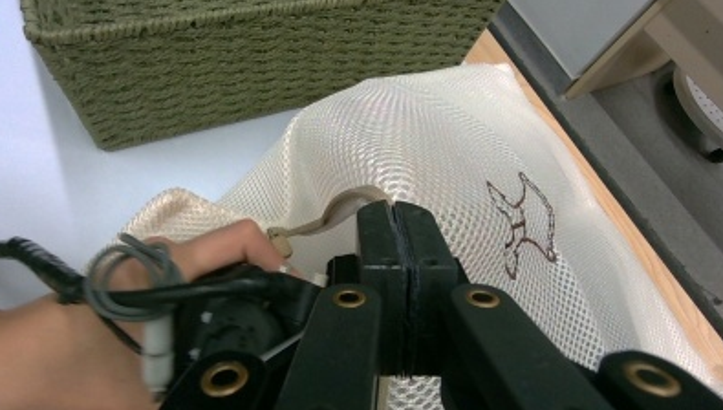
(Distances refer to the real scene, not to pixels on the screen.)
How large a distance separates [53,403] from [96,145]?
0.727ft

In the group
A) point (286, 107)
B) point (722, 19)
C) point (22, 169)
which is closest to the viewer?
point (22, 169)

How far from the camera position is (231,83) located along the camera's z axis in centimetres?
31.9

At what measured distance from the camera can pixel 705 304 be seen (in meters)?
1.193

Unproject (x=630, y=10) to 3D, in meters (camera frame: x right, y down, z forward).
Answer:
(0.805, -0.584, 1.197)

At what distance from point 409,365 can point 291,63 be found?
0.973ft

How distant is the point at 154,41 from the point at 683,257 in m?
1.551

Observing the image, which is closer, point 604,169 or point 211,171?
point 211,171

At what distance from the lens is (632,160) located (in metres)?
1.402

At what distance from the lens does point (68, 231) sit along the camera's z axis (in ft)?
0.928

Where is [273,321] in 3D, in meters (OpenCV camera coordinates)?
(-0.034, 0.045, 0.152)

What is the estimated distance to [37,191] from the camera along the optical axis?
0.290 metres

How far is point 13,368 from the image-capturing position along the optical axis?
6.09 inches

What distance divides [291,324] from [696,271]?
1535mm

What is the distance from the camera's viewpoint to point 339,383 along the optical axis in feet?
0.171

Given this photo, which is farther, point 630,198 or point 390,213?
point 630,198

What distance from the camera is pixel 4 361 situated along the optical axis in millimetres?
154

